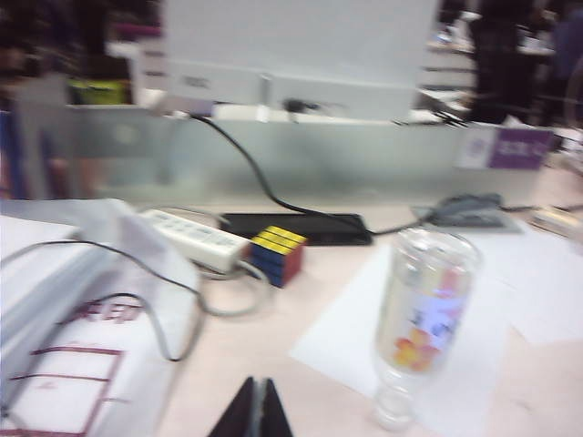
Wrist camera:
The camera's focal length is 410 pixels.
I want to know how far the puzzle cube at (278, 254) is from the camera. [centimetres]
approximately 54.8 cm

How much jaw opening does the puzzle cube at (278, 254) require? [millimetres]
approximately 78 mm

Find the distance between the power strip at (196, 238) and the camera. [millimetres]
approximately 590 mm

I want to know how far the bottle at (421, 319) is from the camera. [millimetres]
approximately 313 mm

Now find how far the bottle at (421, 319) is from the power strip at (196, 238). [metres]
approximately 0.369 m

